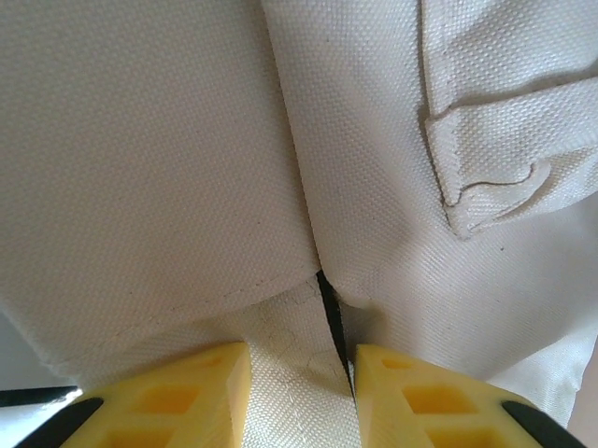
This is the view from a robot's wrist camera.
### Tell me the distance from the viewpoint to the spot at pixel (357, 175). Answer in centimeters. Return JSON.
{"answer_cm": 7}

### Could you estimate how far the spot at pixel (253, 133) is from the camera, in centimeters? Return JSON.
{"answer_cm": 7}

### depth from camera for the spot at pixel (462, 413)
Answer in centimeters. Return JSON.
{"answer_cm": 6}

